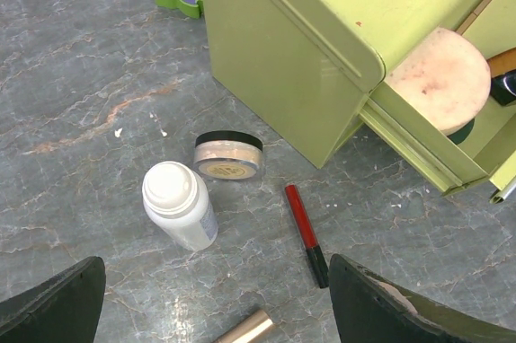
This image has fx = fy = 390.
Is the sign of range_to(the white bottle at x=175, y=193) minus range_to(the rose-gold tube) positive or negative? Negative.
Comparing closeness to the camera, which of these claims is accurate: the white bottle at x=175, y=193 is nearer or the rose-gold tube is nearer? The white bottle is nearer.
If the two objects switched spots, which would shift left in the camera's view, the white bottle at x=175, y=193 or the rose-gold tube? The rose-gold tube.
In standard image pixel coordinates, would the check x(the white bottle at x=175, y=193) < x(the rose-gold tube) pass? Yes.
